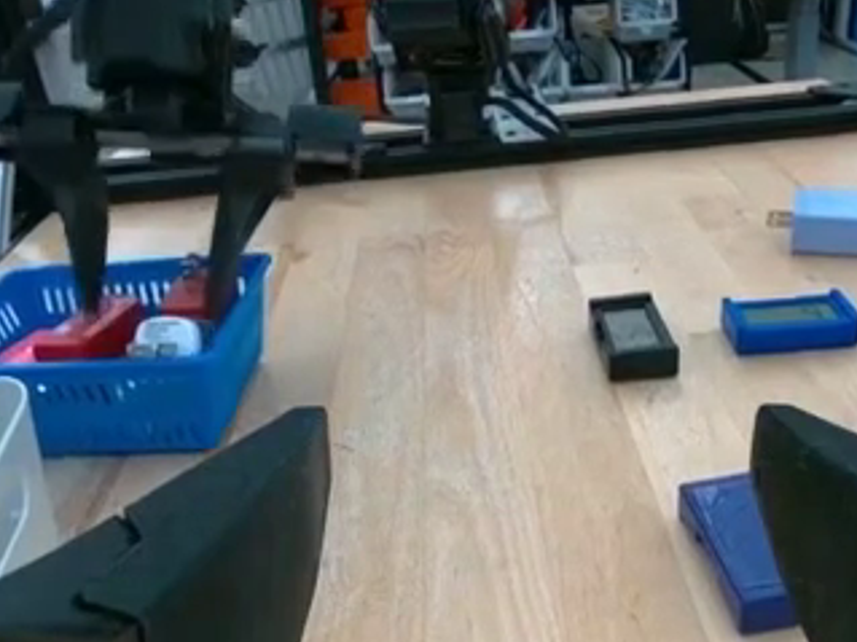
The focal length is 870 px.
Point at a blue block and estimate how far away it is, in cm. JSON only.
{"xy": [715, 500], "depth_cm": 31.4}
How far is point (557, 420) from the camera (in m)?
0.40
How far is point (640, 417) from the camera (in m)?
0.40
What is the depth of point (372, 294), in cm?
53.6
